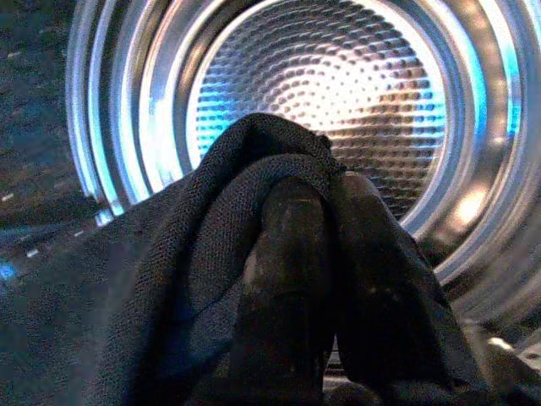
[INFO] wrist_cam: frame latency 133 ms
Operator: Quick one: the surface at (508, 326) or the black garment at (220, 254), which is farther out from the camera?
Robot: surface at (508, 326)
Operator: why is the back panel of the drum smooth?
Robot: It isn't smooth, the round back panel is covered in a dimpled pattern.
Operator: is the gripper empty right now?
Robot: No, it's holding a piece of dark fabric.
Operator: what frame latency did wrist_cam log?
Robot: It logged a frame latency of 133 ms.
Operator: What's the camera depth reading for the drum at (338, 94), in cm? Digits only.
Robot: 41.6
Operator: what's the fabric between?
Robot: The fabric is pinched between the black gripper fingers.
